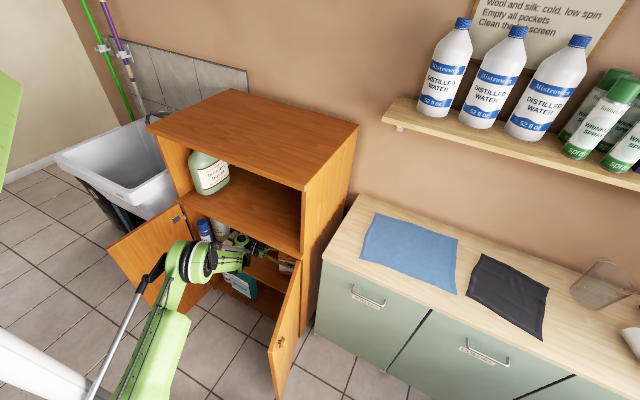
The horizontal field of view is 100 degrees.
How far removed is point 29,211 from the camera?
7.084 feet

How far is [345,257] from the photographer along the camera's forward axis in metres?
1.039

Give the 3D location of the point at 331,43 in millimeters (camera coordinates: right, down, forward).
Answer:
(42, -567, 976)

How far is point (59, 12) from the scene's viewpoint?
2299mm

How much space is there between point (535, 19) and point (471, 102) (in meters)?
0.235

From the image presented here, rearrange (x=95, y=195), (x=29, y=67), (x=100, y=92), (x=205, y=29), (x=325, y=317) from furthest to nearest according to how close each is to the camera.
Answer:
1. (x=100, y=92)
2. (x=29, y=67)
3. (x=95, y=195)
4. (x=325, y=317)
5. (x=205, y=29)

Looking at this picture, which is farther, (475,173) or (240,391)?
(240,391)

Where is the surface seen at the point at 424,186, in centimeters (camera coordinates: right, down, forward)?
(44.5, -5.8, 114.8)

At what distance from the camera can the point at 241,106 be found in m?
1.144

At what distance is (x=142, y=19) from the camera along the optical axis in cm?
130.4

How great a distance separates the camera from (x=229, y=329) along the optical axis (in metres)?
1.601

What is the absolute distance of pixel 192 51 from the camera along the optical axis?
1281mm

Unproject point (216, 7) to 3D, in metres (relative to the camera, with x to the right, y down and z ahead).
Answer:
(-0.420, -0.782, 1.095)

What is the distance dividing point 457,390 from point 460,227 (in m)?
0.724

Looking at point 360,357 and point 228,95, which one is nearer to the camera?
point 228,95

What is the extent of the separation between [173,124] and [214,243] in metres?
0.537

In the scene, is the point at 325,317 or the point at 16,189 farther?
the point at 16,189

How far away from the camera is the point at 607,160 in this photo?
2.254ft

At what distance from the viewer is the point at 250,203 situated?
1.222 meters

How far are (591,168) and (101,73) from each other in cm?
243.1

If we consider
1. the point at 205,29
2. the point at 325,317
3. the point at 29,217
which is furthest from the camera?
the point at 29,217

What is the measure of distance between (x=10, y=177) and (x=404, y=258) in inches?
132.22

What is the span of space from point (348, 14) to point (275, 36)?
0.313 metres
